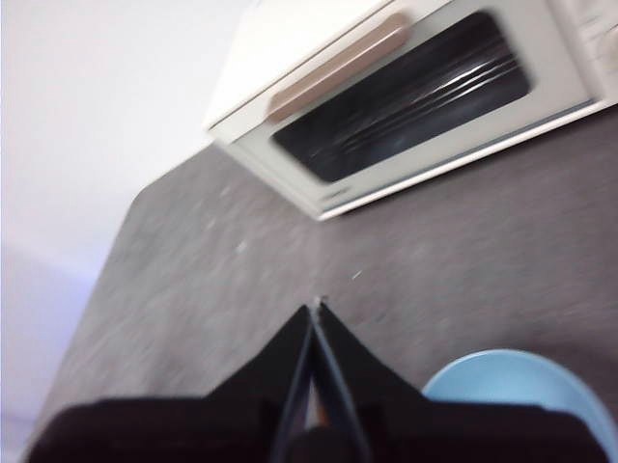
Input: The blue bowl at (500, 375) within 400 mm of the fingers' ends? Return a boolean.
Output: true
